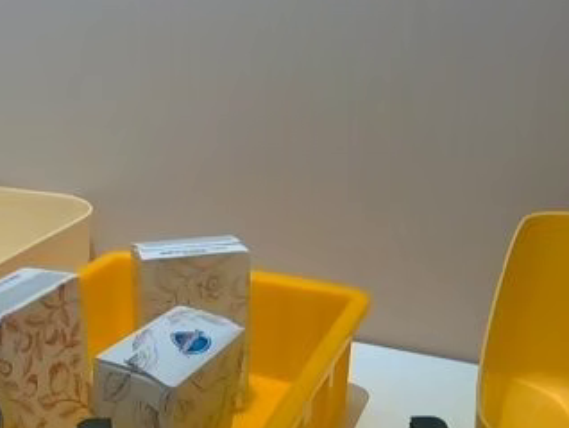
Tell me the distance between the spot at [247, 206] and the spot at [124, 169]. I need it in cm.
11
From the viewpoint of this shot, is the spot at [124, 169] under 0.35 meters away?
No
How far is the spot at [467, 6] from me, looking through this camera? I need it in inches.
18
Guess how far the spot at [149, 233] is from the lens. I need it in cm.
56
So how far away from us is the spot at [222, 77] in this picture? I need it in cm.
51
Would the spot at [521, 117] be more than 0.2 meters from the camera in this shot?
Yes
